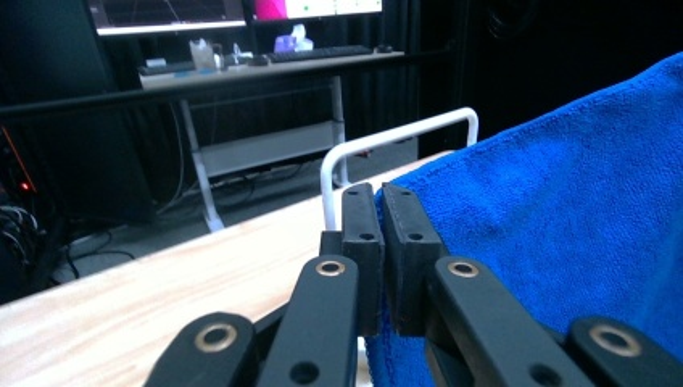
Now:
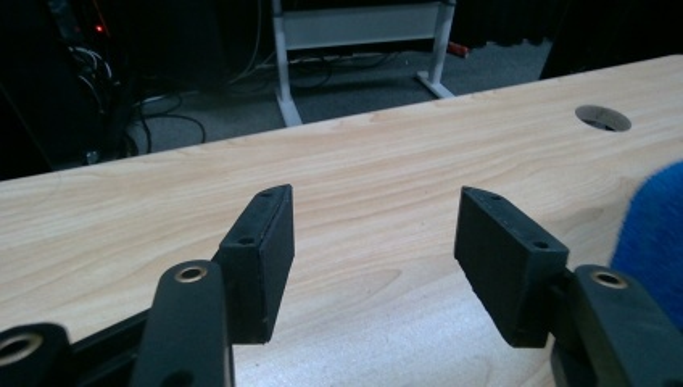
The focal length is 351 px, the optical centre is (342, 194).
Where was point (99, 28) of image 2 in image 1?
[25, 186]
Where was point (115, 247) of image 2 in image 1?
[55, 340]
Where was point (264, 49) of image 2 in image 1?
[190, 178]
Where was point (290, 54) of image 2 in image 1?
[212, 179]
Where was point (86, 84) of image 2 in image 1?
[10, 239]
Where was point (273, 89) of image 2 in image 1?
[201, 211]
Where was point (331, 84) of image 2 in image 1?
[254, 198]
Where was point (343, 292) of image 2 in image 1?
hidden
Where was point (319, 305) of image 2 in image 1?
hidden
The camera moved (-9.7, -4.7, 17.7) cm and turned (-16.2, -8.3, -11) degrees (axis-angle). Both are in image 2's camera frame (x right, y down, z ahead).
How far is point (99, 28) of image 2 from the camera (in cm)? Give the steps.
Match in image 1: (25, 186)
Lens distortion: small
Without the rotation = (25, 186) rotated by (16.2, 8.3, 11) degrees = (106, 36)
Shift in y = 36 - 28 = 8 px, too small to triangulate
Depth by eye ≈ 141.4 cm
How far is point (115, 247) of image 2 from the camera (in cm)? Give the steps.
Match in image 1: (55, 340)
Lens distortion: small
Without the rotation = (55, 340) rotated by (16.2, 8.3, 11) degrees = (132, 182)
Shift in y = 182 - 247 = -65 px
Pixels from centre = 182 - 194 = -12 px
Depth = (focal length × move down - pixels from centre × move ahead) / shift = (351 × (-4.7) - (-12) × 17.7) / (-65) = (-1649.7 - (-212.4)) / (-65) = -1437.3 / (-65) = 22.1 cm
